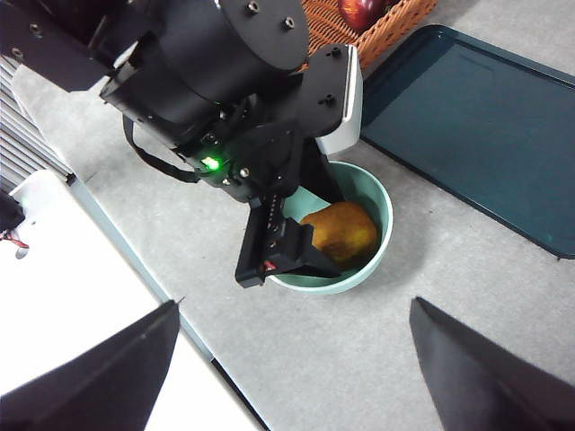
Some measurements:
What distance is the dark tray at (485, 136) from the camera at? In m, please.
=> Roughly 0.382 m from the viewpoint.
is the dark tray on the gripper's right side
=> Yes
